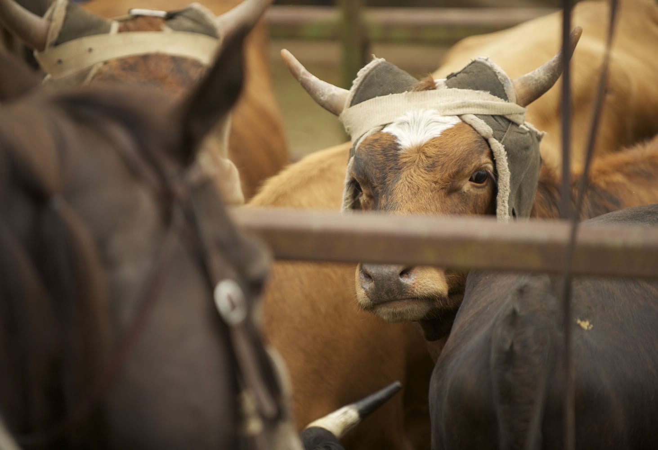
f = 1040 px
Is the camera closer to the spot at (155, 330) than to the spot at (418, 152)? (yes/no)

Yes.

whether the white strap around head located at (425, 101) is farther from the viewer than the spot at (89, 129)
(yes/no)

Yes.

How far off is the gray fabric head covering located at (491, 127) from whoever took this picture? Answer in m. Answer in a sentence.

The range from the camera to the gray fabric head covering located at (491, 127) is 1.63m.

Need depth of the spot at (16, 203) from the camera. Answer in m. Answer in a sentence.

The camera depth at the spot at (16, 203) is 0.98m.

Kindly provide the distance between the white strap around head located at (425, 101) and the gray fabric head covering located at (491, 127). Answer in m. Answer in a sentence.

The vector from the white strap around head located at (425, 101) to the gray fabric head covering located at (491, 127) has a length of 0.11m.

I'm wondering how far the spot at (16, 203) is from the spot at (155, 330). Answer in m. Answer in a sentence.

The vector from the spot at (155, 330) to the spot at (16, 203) has a length of 0.18m.

